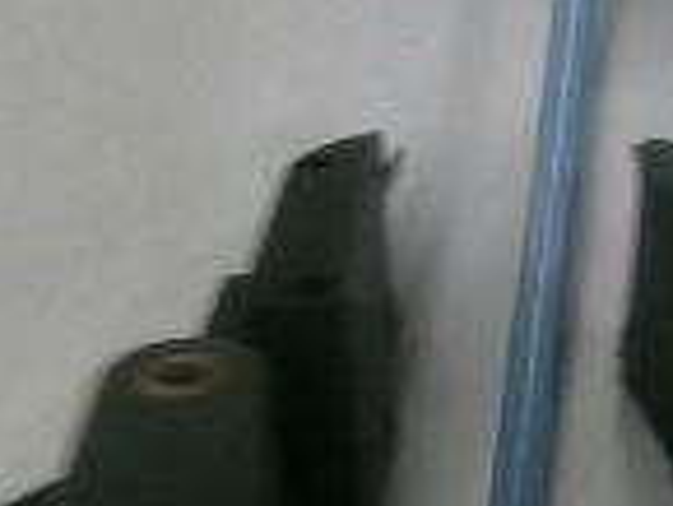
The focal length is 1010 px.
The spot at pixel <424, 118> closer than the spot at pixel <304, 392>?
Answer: no
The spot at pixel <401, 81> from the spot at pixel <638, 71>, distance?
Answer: about 2.9 centimetres
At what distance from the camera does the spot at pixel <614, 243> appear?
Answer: about 11.4 centimetres
